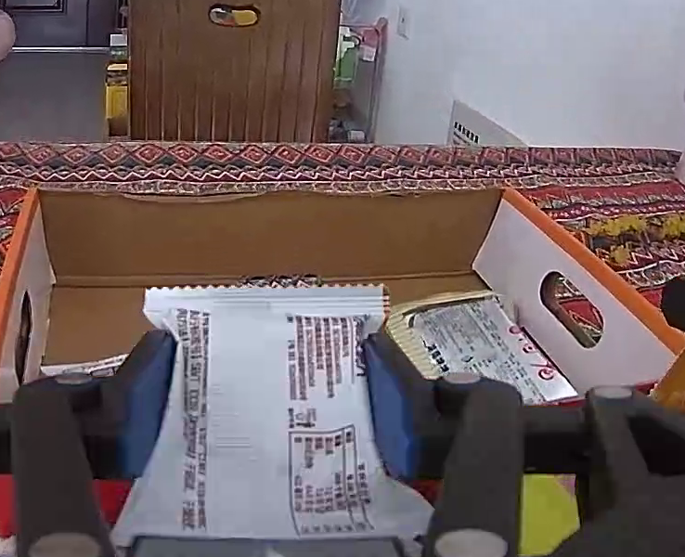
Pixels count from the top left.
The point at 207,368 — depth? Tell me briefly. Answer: From the lens, the point at 207,368 is about 5.2 inches away.
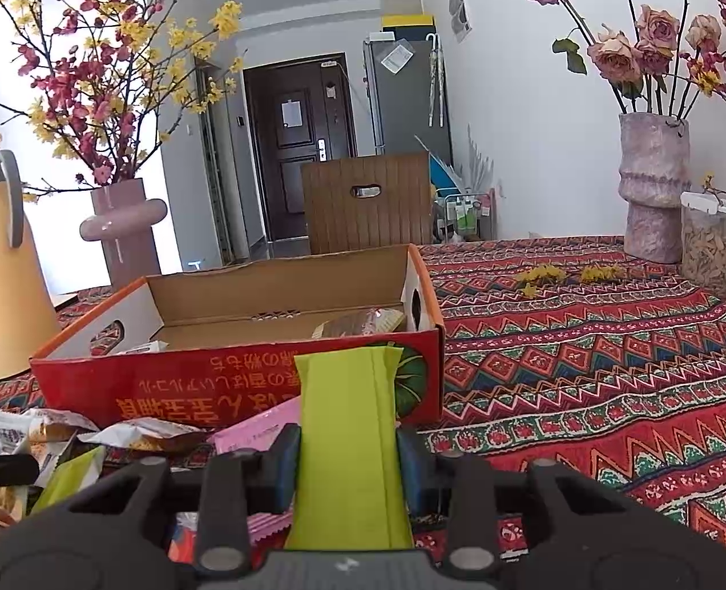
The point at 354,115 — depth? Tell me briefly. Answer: From the lens, the point at 354,115 is about 176.3 inches away.
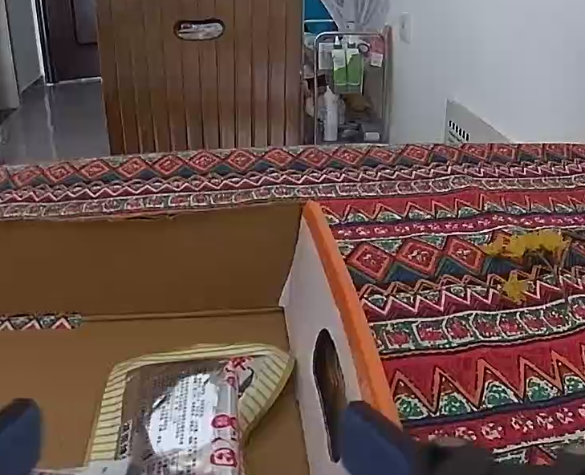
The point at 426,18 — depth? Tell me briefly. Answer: From the lens, the point at 426,18 is about 62.0 inches away.
